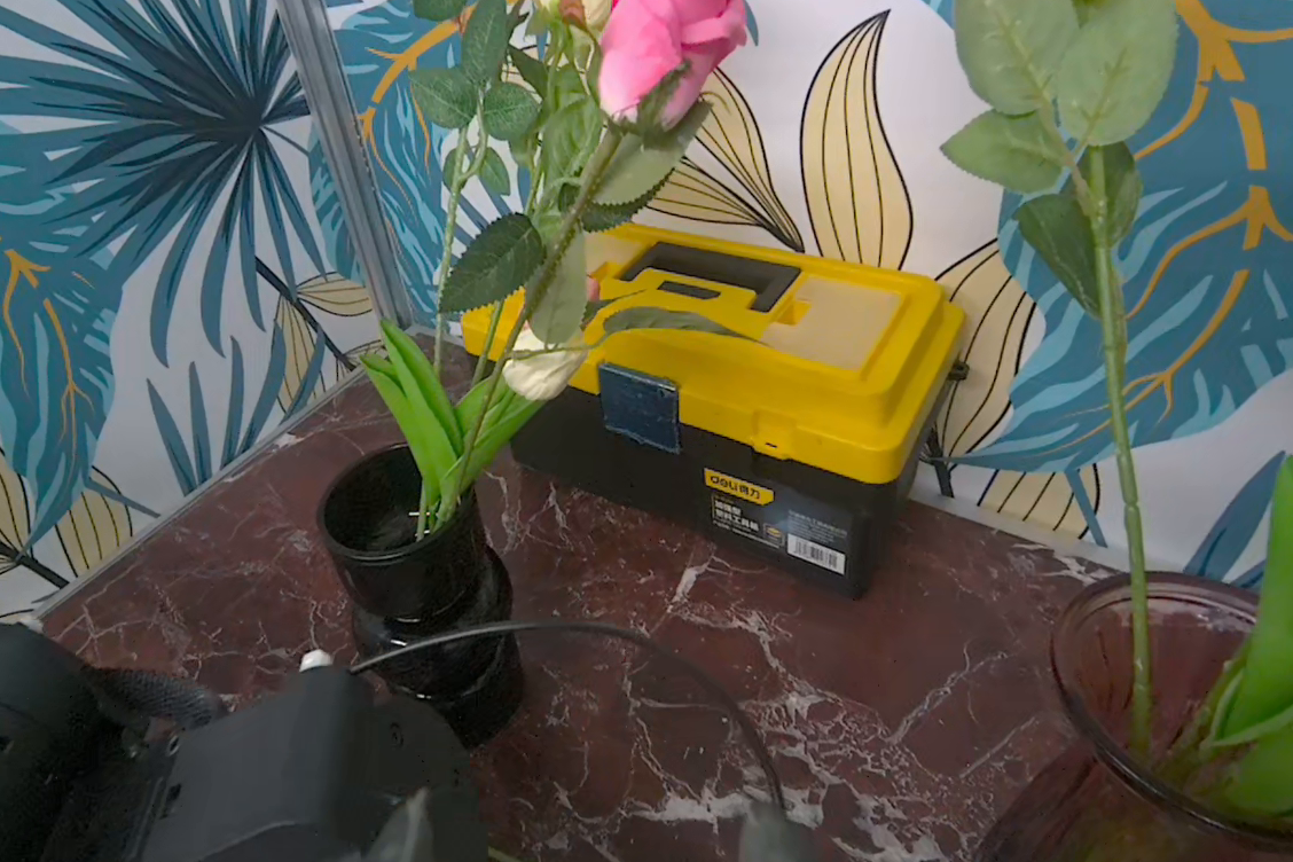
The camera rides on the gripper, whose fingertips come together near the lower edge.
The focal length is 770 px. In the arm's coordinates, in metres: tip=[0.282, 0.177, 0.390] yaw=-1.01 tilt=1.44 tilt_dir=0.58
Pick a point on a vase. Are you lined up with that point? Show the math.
Vase: at (426, 588)
Where the gripper would land if lowered straight down: below the picture
Offset right in the picture ~ -0.117 m
Offset up in the picture ~ 0.257 m
Picture right, in the arm's axes = (cos(yaw), sin(yaw)) = (cos(-1.01), sin(-1.01)) = (0.532, -0.847)
Picture up, in the arm's axes = (-sin(yaw), cos(yaw)) = (0.847, 0.532)
Move = offset right * picture right + offset up * picture up = -0.117 * (0.532, -0.847) + 0.257 * (0.847, 0.532) = (0.155, 0.236) m
Target = tip + move = (0.282, 0.177) + (0.155, 0.236) = (0.437, 0.413) m
Distance to move = sqrt(0.155**2 + 0.236**2) = 0.282 m
Lined up (within 0.02 m)? 0.282 >= 0.02, so no
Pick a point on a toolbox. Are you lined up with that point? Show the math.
Toolbox: at (754, 435)
Where the gripper would land if lowered straight down: below the picture
Offset right in the picture ~ 0.087 m
Offset up in the picture ~ 0.366 m
Picture right, in the arm's axes = (cos(yaw), sin(yaw)) = (cos(-1.01), sin(-1.01)) = (0.532, -0.847)
Picture up, in the arm's axes = (-sin(yaw), cos(yaw)) = (0.847, 0.532)
Move = offset right * picture right + offset up * picture up = 0.087 * (0.532, -0.847) + 0.366 * (0.847, 0.532) = (0.356, 0.121) m
Target = tip + move = (0.282, 0.177) + (0.356, 0.121) = (0.638, 0.298) m
Distance to move = sqrt(0.356**2 + 0.121**2) = 0.376 m
Lined up (within 0.02 m)? 0.376 >= 0.02, so no
